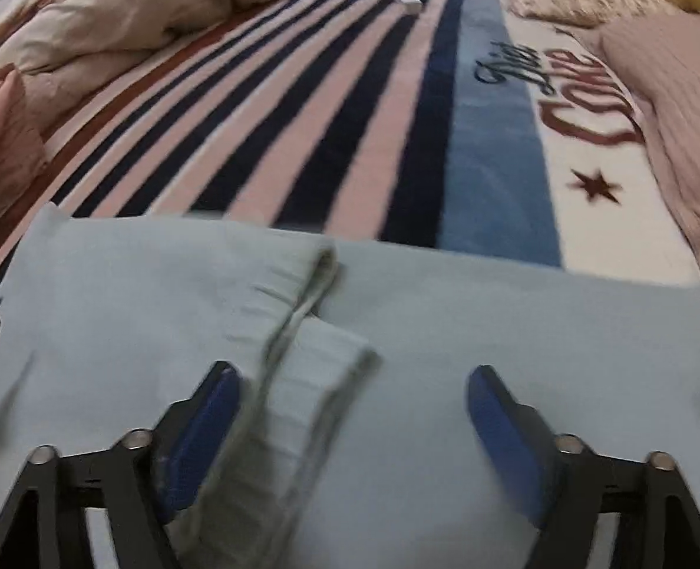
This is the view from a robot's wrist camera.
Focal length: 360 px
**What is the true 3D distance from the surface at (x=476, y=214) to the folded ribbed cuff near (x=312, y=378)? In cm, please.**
Roughly 12.6 centimeters

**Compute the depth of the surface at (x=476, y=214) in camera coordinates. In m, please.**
Roughly 0.191 meters

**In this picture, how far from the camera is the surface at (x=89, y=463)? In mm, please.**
Roughly 63 millimeters

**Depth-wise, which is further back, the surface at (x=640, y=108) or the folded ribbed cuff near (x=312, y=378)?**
The surface at (x=640, y=108)

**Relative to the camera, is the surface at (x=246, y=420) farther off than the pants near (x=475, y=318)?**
No

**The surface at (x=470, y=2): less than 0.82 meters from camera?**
Yes

